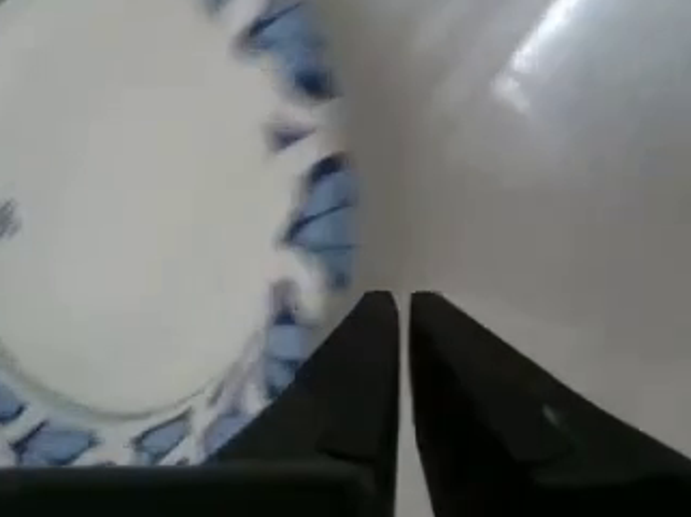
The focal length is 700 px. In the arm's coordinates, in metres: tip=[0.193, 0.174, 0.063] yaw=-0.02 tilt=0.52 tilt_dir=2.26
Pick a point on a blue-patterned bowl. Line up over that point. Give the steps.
Blue-patterned bowl: at (50, 179)
Where the gripper would land: (460, 295)
Offset right in the image ~ -0.122 m
Offset up in the image ~ 0.031 m
Image right, in the arm's axes = (cos(yaw), sin(yaw)) = (cos(-0.02), sin(-0.02)) = (1.000, -0.020)
Image up, in the arm's axes = (-sin(yaw), cos(yaw)) = (0.020, 1.000)
Move = offset right * image right + offset up * image up = -0.122 * (1.000, -0.020) + 0.031 * (0.020, 1.000) = (-0.121, 0.033) m
Goal = tip + move = (0.193, 0.174) + (-0.121, 0.033) = (0.072, 0.207) m
Length of the move = sqrt((-0.121)**2 + 0.033**2) = 0.125 m
Already lined up (within 0.02 m)? 0.125 >= 0.02, so no
